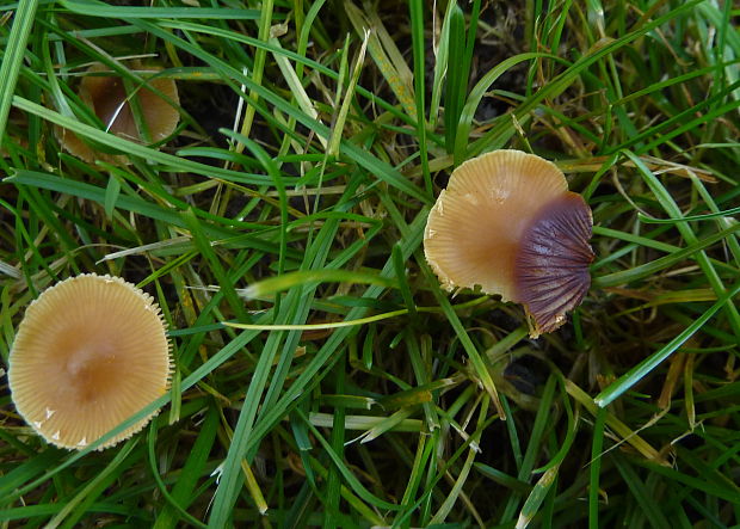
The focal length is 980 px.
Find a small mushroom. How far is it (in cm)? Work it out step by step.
Location: (512, 234)
Opposite edges: (450, 177), (581, 299)
Apparent span = sqrt((581 - 450)^2 + (299 - 177)^2) = 179 px
Real span ≈ 2.6 cm
Distance = focal length * real span / apparent span = 980 * 2.6 / 179 = 14.2 cm
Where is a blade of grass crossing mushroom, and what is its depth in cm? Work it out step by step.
Location: (133, 146)
Opposite edges: (13, 105), (269, 182)
Apparent span = sqrt((269 - 13)^2 + (182 - 105)^2) = 267 px
Real span ≈ 4.0 cm
Distance = focal length * real span / apparent span = 980 * 4.0 / 267 = 14.7 cm
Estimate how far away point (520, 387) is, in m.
0.17
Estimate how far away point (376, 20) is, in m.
0.17
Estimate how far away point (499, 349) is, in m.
0.16
